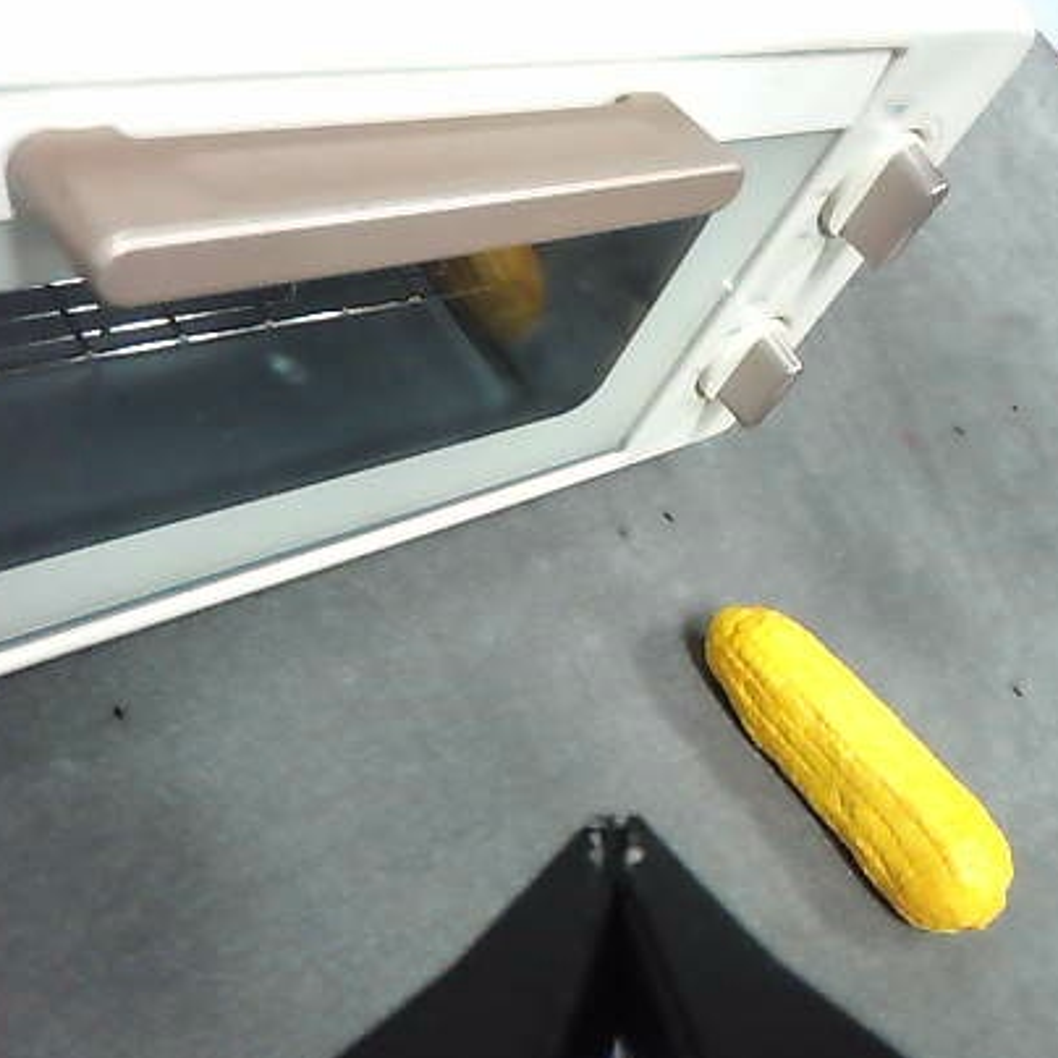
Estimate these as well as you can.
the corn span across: 4 cm
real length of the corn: 14 cm
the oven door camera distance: 32 cm
